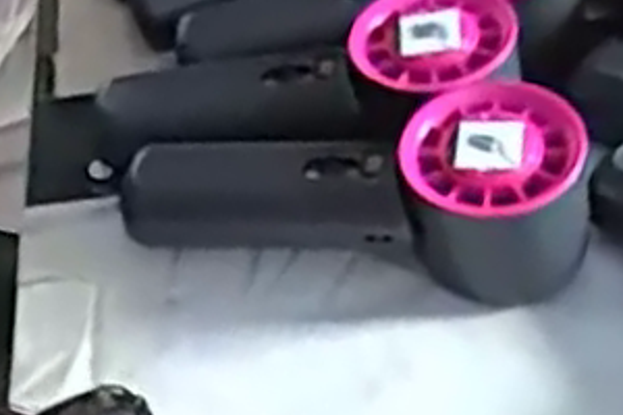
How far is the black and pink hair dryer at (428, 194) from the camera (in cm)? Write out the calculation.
Opposite edges: (121, 191), (590, 191)
Physical size ≈ 16.1 cm
Size in the image = 590 - 121 = 469 px
Focal length ≈ 1360 px
Distance = focal length * physical size / size in the image = 1360 * 16.1 / 469 = 46.7 cm
